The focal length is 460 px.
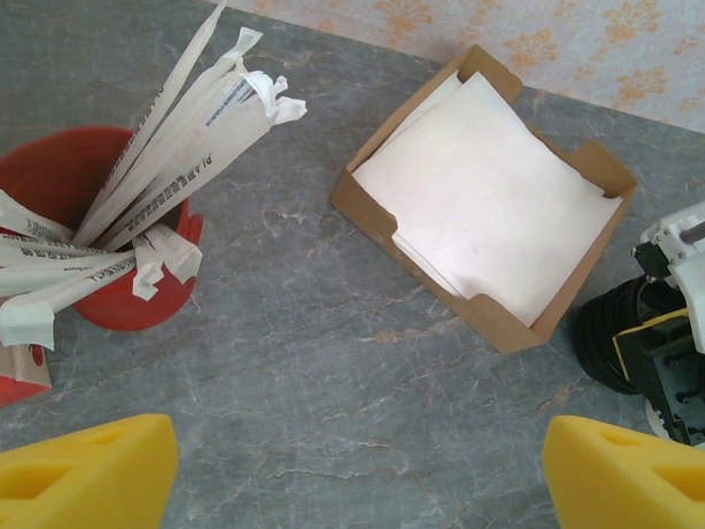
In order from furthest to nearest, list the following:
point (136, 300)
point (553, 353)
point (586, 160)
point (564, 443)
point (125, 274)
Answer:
point (586, 160)
point (553, 353)
point (136, 300)
point (125, 274)
point (564, 443)

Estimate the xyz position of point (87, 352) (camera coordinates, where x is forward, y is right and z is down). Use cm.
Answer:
(31.6, -18.5, 6.2)

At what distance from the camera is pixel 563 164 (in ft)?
1.51

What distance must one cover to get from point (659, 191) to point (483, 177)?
0.24 m

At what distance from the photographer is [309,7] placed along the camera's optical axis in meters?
0.46

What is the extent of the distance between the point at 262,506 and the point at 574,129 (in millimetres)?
493

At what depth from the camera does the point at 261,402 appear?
333 millimetres

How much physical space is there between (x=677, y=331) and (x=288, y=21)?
445 mm

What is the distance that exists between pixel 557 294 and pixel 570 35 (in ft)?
0.90

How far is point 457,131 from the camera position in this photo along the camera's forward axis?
43.7 cm

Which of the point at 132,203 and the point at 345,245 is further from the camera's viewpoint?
the point at 345,245

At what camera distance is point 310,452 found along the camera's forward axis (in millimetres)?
330

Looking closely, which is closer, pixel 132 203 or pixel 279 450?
pixel 132 203

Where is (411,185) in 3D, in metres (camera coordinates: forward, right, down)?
(0.401, 0.052, -0.069)

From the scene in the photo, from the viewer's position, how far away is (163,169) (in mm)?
246

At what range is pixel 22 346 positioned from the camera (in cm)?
26.7

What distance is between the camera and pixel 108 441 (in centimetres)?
7.8

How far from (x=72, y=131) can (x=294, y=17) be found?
0.30 m

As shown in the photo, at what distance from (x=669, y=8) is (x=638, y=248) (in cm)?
31.0

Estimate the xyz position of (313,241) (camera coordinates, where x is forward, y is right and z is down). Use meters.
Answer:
(0.387, -0.033, -0.020)

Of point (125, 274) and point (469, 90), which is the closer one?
point (125, 274)

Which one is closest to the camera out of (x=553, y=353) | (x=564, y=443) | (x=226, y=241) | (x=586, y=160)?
(x=564, y=443)

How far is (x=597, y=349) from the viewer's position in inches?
14.81
